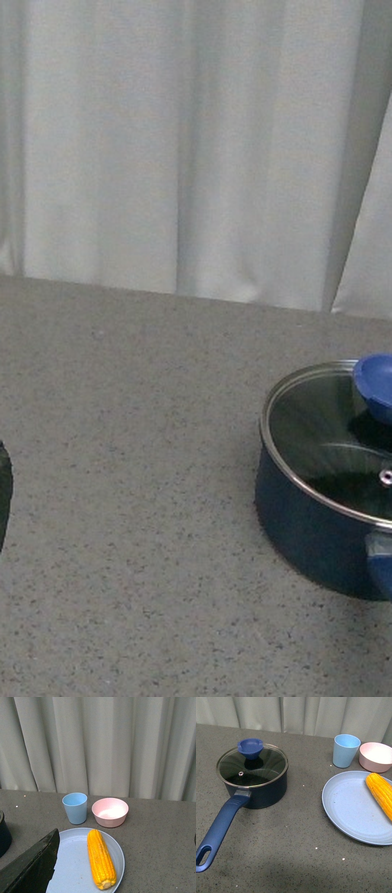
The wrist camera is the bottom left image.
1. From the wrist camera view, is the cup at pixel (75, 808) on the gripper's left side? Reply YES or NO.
YES
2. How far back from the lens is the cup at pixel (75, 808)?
49.0 cm
